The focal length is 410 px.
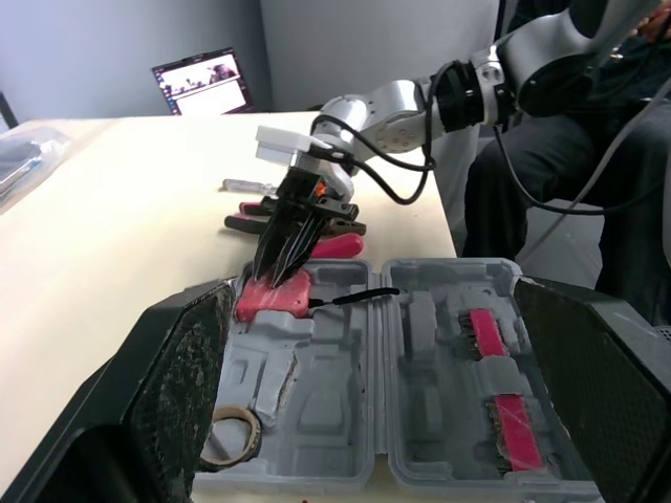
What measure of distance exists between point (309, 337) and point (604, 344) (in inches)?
9.99

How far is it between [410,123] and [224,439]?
27.8 centimetres

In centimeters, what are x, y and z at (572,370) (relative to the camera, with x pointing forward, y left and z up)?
(7.8, -4.5, -2.2)

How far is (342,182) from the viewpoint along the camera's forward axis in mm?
353

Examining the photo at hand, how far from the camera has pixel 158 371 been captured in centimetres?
6.2

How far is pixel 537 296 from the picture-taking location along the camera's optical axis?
93 millimetres

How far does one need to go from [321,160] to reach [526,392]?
0.721 ft

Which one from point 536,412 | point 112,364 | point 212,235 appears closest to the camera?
point 112,364

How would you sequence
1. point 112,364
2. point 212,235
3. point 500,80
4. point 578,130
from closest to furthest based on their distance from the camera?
point 112,364
point 500,80
point 212,235
point 578,130

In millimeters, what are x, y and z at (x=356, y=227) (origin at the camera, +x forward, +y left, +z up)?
(429, -21, 27)

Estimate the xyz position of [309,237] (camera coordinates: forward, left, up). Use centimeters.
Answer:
(36.1, 2.3, 1.4)

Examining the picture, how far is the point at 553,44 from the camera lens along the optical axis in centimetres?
30.4

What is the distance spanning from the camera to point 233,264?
1.332ft

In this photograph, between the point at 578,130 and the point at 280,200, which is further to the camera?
the point at 578,130

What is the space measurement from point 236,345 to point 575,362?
0.26m

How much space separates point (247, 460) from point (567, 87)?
345mm

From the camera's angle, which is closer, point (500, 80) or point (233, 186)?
point (500, 80)

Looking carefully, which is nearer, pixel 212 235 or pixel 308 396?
pixel 308 396

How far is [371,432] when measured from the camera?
0.24 metres

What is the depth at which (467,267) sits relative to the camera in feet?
1.17

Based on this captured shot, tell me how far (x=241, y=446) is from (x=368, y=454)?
2.90 inches

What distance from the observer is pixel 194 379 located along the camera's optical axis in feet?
0.25

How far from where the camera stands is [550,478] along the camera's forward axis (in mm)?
210
